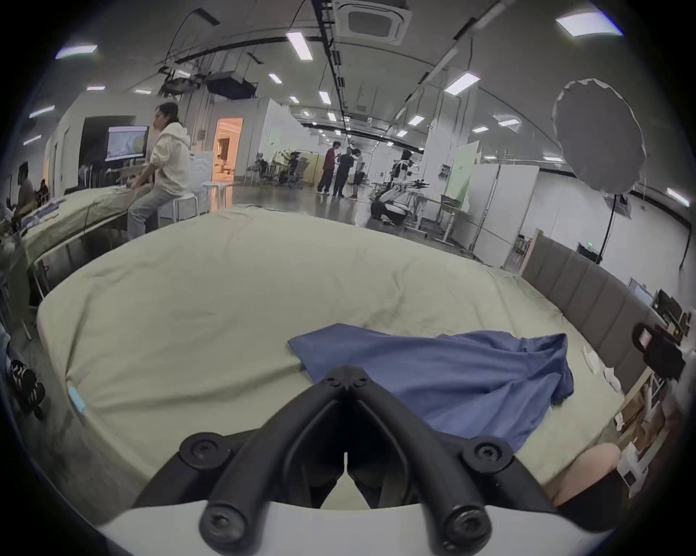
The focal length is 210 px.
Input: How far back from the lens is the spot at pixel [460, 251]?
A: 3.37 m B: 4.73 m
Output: A
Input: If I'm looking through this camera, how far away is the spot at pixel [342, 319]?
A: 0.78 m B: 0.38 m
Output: B
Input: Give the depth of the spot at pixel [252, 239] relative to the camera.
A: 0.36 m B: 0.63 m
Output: B
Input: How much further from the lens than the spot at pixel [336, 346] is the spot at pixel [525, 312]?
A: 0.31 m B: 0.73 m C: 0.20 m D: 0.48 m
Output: A
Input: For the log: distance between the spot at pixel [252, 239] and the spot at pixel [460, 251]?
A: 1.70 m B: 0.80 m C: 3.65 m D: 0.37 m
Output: C
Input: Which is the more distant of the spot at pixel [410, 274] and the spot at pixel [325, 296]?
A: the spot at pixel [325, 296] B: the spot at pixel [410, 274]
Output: B
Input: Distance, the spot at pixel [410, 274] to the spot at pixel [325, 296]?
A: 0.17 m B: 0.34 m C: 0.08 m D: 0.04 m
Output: B
